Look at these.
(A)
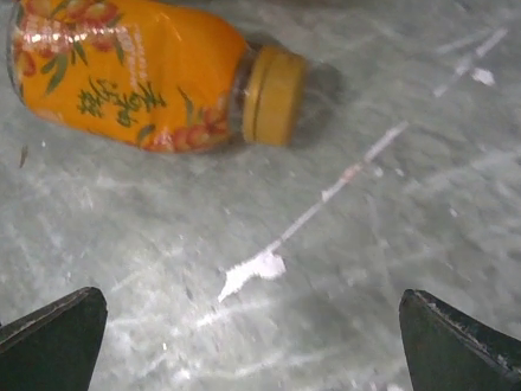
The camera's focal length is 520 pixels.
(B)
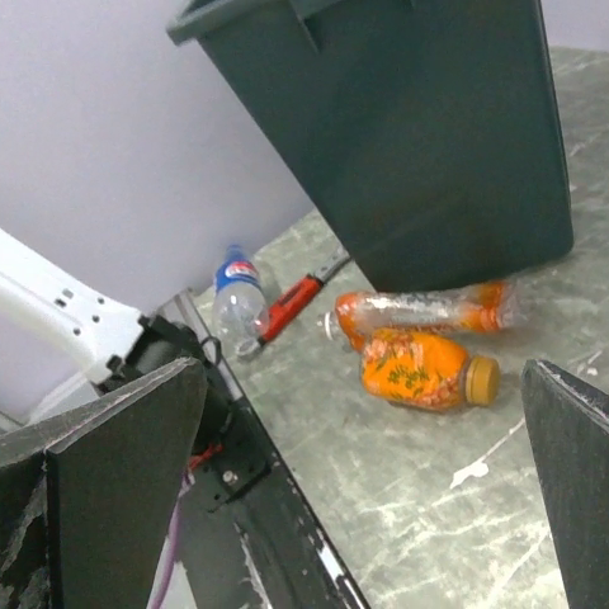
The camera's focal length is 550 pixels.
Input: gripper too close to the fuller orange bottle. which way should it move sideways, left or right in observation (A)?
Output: Right.
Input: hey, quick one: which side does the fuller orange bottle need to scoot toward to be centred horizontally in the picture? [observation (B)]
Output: Left.
